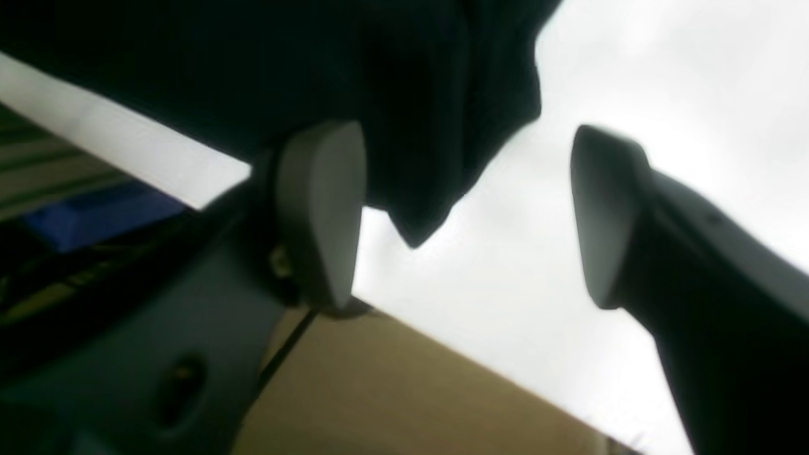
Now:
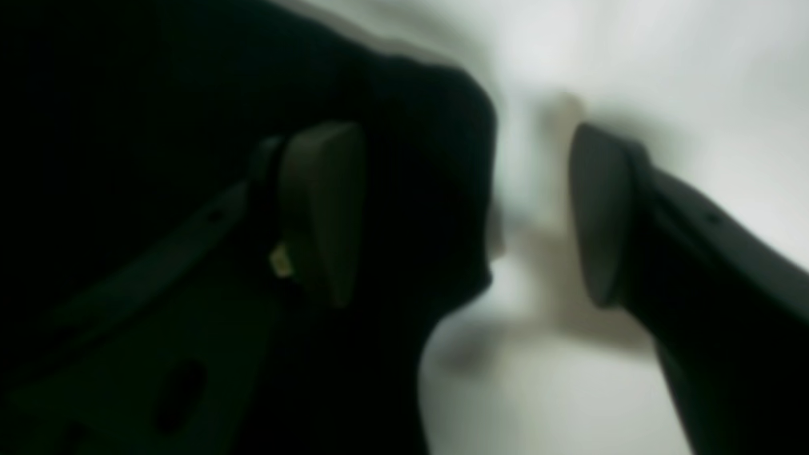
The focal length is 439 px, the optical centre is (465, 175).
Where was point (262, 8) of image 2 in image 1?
out of view
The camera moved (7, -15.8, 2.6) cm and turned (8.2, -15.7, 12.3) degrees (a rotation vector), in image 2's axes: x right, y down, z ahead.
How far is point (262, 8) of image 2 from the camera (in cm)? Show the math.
In image 1: out of view, so can't triangulate
Estimated depth ≈ 10.7 cm
